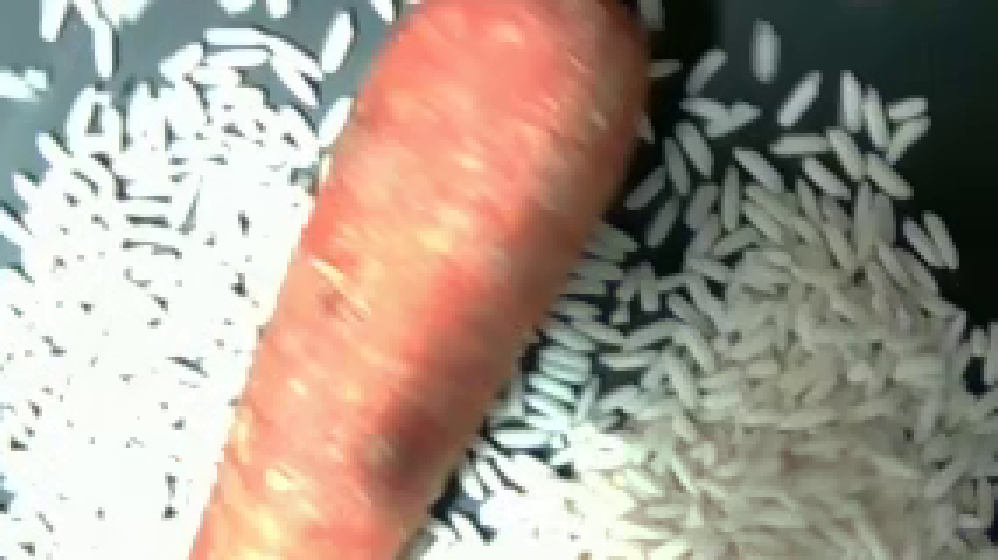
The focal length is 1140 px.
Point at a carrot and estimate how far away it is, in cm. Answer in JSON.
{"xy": [484, 152], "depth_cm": 10.4}
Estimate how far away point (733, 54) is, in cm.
12.6
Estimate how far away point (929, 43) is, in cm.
12.3
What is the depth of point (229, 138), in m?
0.134
